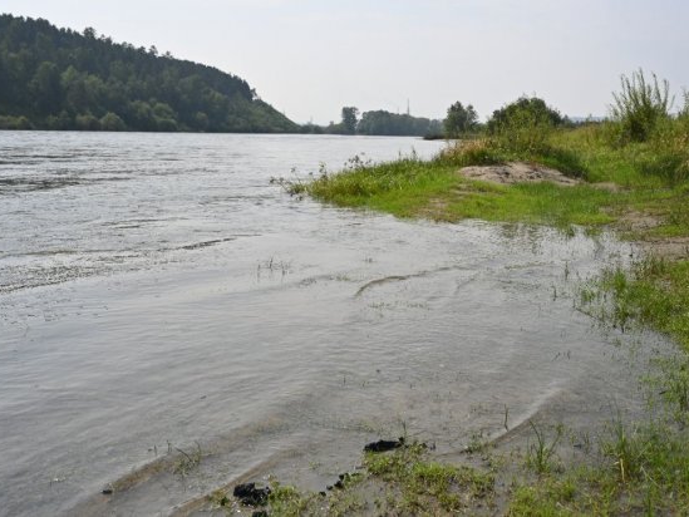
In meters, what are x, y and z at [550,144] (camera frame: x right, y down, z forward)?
(9.30, -5.13, 29.57)

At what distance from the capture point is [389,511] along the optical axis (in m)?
4.25

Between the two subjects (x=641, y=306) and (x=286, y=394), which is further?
(x=641, y=306)

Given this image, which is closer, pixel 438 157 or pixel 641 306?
pixel 641 306

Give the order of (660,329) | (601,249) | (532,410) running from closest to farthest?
(532,410)
(660,329)
(601,249)

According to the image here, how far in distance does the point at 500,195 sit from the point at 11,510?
19087mm

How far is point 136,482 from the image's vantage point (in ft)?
15.1

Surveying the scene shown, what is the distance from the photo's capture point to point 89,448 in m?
5.10

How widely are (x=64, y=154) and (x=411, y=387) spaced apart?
45.4 m

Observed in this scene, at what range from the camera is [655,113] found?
29.6 metres

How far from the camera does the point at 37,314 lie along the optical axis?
344 inches

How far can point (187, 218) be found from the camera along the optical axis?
1817cm

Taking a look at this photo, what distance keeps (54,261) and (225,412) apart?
25.0 feet

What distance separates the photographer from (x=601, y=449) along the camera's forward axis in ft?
16.4

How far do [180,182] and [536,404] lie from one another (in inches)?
995

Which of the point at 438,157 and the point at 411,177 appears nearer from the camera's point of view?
the point at 411,177

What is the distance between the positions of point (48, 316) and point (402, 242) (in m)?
7.91

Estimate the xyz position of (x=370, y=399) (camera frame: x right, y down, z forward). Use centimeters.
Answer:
(24, 131, 605)

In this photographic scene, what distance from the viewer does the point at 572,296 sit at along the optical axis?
32.3 ft

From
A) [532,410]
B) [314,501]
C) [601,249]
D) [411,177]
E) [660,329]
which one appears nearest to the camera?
[314,501]

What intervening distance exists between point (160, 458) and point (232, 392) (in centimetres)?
138

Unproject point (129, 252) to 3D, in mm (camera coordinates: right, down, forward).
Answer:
(-4287, -113, 13099)

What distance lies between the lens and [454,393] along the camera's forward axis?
6.21 meters
